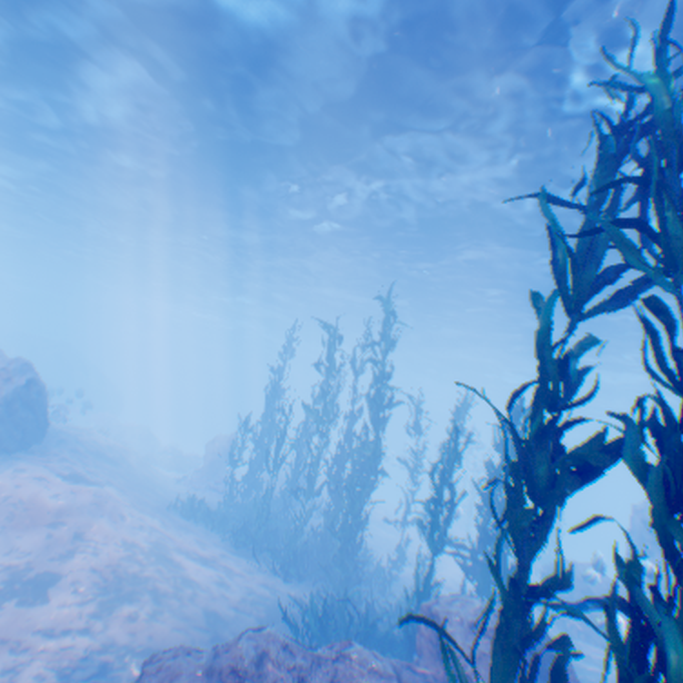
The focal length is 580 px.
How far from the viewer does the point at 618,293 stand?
17.7 ft

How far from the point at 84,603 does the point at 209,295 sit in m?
37.9

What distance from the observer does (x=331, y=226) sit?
25919mm

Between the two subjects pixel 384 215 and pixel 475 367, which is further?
pixel 475 367

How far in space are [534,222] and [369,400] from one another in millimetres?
10039

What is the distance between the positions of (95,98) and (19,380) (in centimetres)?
990

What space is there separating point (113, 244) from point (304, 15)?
29908mm

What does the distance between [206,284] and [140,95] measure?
26.5m

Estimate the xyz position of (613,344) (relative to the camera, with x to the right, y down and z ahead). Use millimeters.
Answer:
(14932, -206, 34054)

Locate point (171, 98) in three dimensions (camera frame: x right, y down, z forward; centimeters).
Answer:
(-562, -804, 1778)

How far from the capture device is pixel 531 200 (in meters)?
19.5

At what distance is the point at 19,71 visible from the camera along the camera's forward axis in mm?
18075

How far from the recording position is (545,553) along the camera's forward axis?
116 ft

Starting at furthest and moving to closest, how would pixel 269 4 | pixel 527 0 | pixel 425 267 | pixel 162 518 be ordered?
pixel 425 267
pixel 162 518
pixel 269 4
pixel 527 0

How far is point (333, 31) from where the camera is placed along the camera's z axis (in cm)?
1311

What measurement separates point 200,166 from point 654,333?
68.7 ft

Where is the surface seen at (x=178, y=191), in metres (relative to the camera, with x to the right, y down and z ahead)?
(-7.65, -7.10, 25.92)

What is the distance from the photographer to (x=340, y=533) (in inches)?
590

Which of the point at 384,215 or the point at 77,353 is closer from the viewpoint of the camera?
the point at 384,215

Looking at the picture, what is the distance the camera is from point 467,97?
576 inches

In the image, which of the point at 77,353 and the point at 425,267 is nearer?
the point at 425,267

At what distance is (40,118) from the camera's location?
21410 mm

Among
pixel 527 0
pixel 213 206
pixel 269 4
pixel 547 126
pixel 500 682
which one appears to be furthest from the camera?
pixel 213 206
